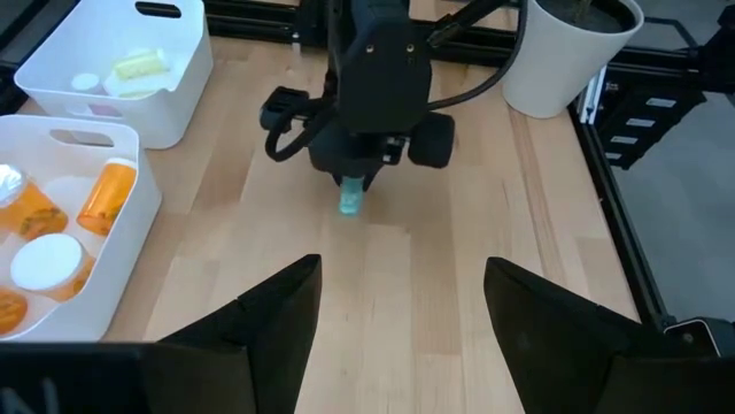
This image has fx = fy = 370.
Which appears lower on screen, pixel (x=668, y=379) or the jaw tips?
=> Pixel (x=668, y=379)
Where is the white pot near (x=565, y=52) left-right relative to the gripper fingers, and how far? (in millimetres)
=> 217 millimeters right
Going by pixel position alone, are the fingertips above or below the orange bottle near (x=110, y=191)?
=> Below
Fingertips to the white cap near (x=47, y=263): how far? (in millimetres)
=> Approx. 306 millimeters
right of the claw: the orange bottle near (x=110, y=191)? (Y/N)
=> N
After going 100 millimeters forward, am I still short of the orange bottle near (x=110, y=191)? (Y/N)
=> Y
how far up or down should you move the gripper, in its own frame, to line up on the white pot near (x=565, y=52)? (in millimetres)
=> 83 millimeters up
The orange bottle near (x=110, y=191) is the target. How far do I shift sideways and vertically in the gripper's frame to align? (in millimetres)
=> 255 millimeters left; 45 millimeters down
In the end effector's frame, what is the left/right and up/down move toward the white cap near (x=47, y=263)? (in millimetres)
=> 255 millimeters left; 77 millimeters down
